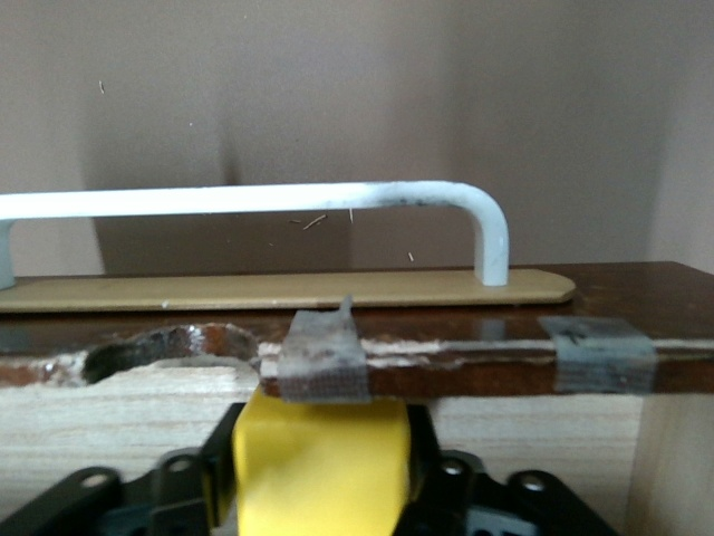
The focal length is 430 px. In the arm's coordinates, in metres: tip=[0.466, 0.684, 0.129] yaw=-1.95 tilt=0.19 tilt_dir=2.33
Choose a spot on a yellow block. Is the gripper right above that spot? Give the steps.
Yellow block: at (324, 469)
Going straight down, the gripper lands at: (331, 427)
Error right in the image: about 0.003 m
Error up in the image: about 0.009 m (measured parallel to the ground, though from here the point appears below the landing spot)
Image right, in the arm's axes = (cos(yaw), sin(yaw)) = (cos(-1.95), sin(-1.95)) = (-0.370, -0.929)
Image up, in the arm's axes = (-sin(yaw), cos(yaw)) = (0.929, -0.370)
Move = error right * image right + error up * image up = 0.003 * (-0.370, -0.929) + 0.009 * (0.929, -0.370) = (0.007, -0.006) m
Goal = tip + move = (0.466, 0.684) + (0.007, -0.006) = (0.473, 0.678) m
Distance to move = sqrt(0.007^2 + (-0.006)^2) = 0.009 m
Lined up (within 0.02 m)? 0.009 < 0.02, so yes
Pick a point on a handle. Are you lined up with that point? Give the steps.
Handle: at (273, 198)
Going straight down, the gripper lands at: (331, 427)
Error right in the image: about -0.011 m
Error up in the image: about 0.088 m
Image right, in the arm's axes = (cos(yaw), sin(yaw)) = (cos(-1.95), sin(-1.95)) = (-0.370, -0.929)
Image up, in the arm's axes = (-sin(yaw), cos(yaw)) = (0.929, -0.370)
Move = error right * image right + error up * image up = -0.011 * (-0.370, -0.929) + 0.088 * (0.929, -0.370) = (0.086, -0.022) m
Goal = tip + move = (0.466, 0.684) + (0.086, -0.022) = (0.552, 0.662) m
Distance to move = sqrt(0.086^2 + (-0.022)^2) = 0.089 m
Lined up (within 0.02 m)? 0.089 >= 0.02, so no
